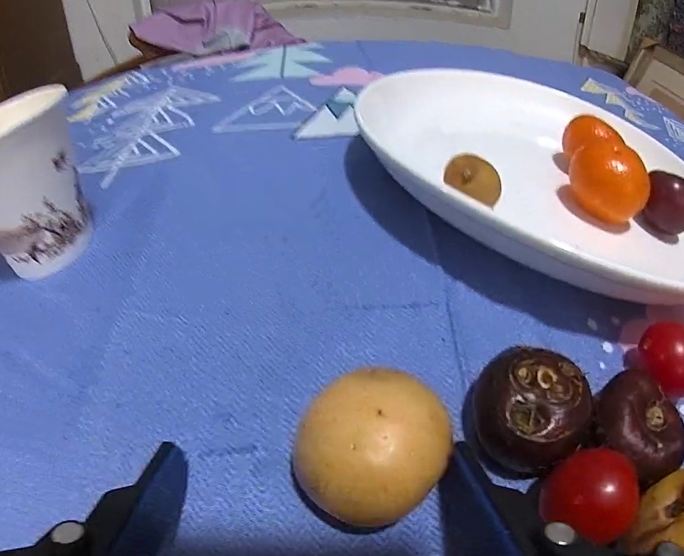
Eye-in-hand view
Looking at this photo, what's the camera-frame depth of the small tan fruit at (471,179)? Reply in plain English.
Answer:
Its depth is about 182 mm.
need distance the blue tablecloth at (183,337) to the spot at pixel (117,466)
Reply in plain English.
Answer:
The distance is about 55 mm.
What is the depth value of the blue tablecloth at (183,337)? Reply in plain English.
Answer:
149 mm, roughly.
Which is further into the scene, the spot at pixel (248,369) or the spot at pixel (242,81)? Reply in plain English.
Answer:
the spot at pixel (242,81)
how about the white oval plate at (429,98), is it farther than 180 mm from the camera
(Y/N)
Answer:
Y
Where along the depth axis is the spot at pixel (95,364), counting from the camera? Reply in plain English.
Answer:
The depth is 137 mm.
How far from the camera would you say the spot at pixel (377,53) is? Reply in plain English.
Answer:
Its depth is about 432 mm.
